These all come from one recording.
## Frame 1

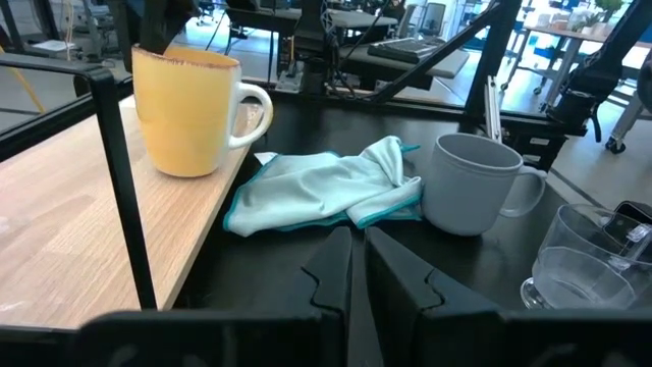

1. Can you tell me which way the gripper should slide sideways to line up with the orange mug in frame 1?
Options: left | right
left
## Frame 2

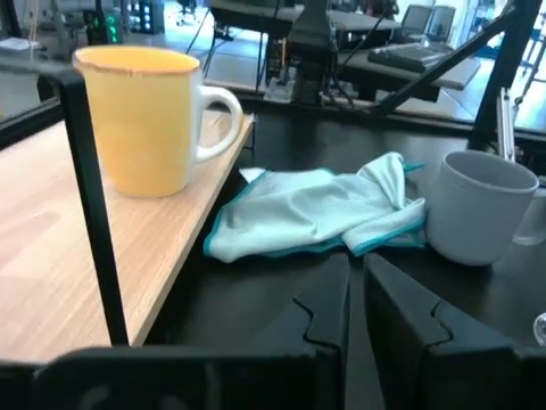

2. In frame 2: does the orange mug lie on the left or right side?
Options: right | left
left
